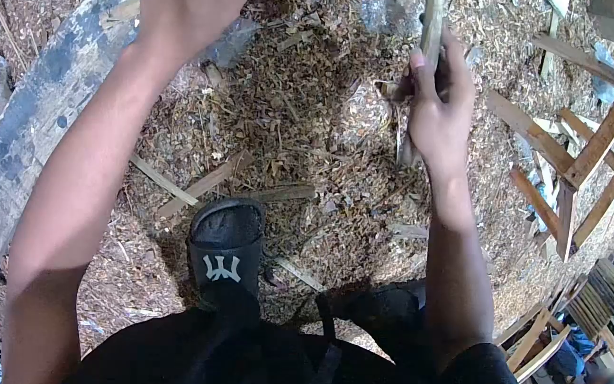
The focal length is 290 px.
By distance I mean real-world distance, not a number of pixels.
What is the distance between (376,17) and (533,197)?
0.46m

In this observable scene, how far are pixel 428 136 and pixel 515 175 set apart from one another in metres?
0.43

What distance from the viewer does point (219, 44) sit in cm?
31.0

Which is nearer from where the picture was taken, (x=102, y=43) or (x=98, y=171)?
(x=98, y=171)

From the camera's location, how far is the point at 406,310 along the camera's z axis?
1.682 ft

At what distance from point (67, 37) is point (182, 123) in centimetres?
18.9

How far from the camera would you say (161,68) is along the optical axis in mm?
201

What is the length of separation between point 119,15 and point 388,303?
615 mm

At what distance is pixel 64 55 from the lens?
203 mm

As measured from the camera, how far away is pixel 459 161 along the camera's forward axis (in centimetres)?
25.6

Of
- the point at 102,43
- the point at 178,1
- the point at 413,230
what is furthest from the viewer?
the point at 413,230

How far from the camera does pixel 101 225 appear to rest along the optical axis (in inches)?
8.28

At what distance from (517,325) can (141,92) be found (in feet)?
5.26

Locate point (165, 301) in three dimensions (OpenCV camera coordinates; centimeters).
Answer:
(-27.5, 22.3, 50.0)

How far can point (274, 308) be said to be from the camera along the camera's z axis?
549 millimetres

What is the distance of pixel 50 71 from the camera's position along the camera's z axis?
0.21 meters

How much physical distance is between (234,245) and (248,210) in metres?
0.05

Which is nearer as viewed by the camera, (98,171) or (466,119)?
(98,171)

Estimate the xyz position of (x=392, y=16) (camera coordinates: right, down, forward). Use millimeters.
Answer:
(124, -236, 333)

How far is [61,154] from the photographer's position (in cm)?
16.7

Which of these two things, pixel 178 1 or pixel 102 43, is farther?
pixel 102 43

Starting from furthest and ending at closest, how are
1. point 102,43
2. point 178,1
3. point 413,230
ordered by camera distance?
1. point 413,230
2. point 102,43
3. point 178,1

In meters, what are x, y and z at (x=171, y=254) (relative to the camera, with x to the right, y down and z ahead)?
(-0.227, 0.109, 0.448)
